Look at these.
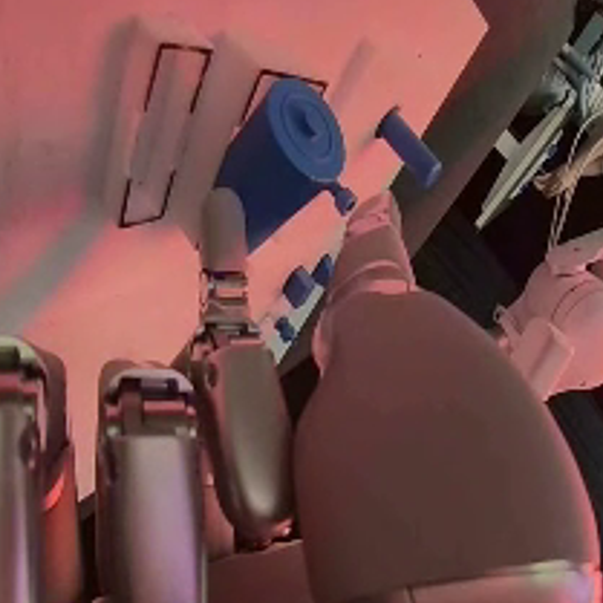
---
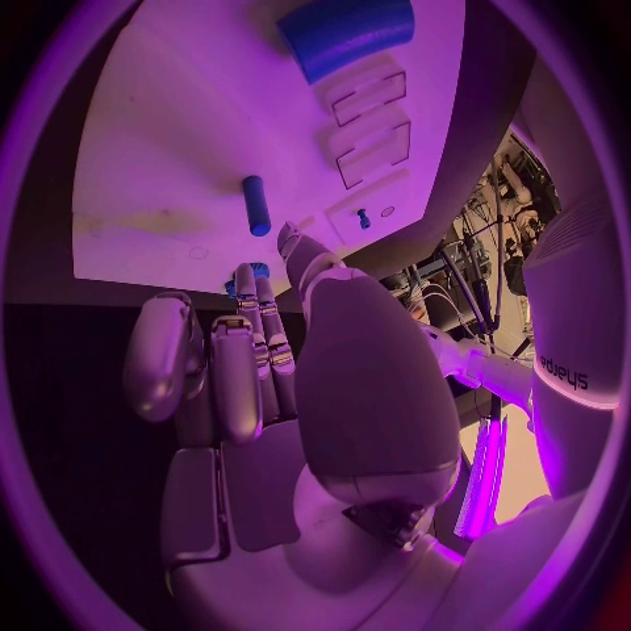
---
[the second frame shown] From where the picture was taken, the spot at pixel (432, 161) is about 6.2 in away.
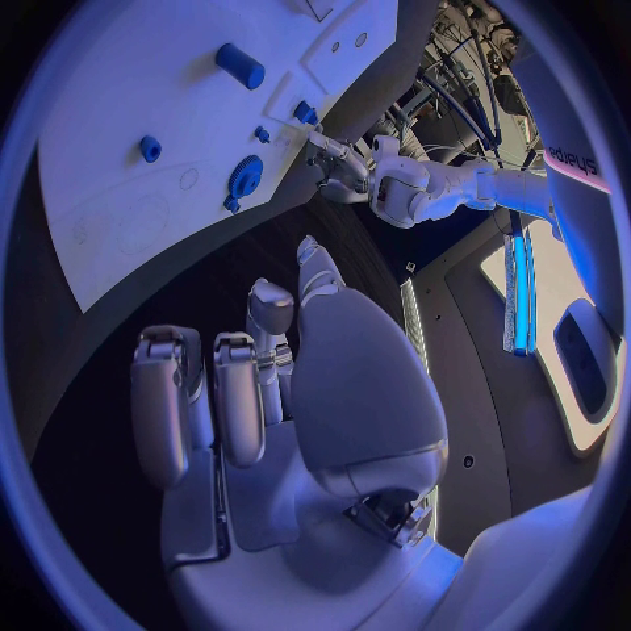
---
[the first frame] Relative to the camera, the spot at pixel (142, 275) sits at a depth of 6.6 in.
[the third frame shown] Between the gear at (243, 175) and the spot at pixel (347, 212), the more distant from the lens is the spot at pixel (347, 212).
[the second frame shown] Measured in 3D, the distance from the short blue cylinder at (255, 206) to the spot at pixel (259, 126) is 1.8 in.
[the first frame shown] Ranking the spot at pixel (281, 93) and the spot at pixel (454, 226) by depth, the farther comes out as the spot at pixel (454, 226).
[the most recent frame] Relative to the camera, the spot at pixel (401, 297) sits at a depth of 107.0 in.
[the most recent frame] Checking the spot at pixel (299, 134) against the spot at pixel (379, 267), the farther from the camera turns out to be the spot at pixel (379, 267).
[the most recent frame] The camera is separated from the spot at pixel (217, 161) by 6.3 in.
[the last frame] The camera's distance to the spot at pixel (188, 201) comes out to 6.5 in.
